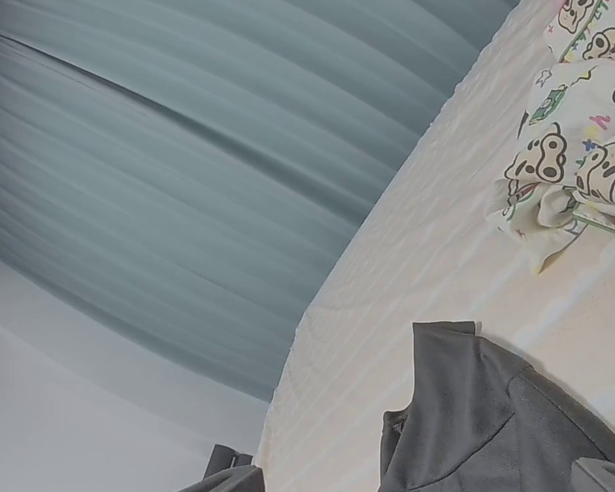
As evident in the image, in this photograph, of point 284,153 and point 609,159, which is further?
point 284,153

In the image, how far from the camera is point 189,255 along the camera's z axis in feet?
6.329

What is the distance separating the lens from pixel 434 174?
64.4 centimetres

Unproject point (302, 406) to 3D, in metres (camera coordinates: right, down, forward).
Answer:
(-0.023, 0.358, 0.724)

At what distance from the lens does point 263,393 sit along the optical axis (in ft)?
8.014

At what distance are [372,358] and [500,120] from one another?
0.404 meters

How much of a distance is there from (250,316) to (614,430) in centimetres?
205.9

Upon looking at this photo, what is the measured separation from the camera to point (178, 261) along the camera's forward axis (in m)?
1.960

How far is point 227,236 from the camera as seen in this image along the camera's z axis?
5.967 feet

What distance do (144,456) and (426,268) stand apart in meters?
2.378

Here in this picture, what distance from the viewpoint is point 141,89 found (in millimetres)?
1530

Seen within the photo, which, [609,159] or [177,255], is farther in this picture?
[177,255]

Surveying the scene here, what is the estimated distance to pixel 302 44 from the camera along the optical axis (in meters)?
1.284

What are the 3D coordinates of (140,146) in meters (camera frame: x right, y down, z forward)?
(-0.839, -0.496, 1.669)

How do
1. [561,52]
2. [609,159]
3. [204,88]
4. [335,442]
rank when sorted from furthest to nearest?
[204,88], [335,442], [561,52], [609,159]

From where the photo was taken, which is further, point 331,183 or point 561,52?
point 331,183

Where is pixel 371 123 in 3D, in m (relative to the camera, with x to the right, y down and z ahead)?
(0.242, -0.504, 1.355)

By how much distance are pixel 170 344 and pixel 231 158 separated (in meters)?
1.414

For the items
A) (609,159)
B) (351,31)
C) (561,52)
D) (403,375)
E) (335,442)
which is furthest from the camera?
(351,31)

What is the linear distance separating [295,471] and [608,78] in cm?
68.3

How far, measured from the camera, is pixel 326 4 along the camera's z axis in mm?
1186

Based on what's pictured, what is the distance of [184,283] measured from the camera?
2034 mm

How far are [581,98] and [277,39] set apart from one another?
138.8cm
